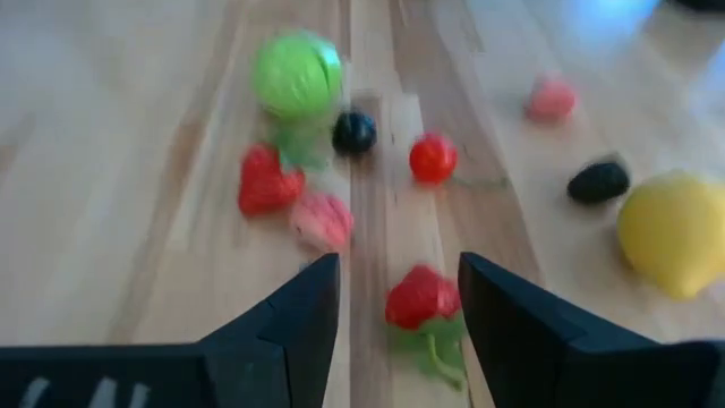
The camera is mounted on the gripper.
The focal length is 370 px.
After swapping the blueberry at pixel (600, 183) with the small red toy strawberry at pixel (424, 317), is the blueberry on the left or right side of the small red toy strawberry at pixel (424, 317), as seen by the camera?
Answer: left
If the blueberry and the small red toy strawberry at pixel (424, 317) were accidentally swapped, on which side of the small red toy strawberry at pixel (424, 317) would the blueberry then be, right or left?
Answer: left
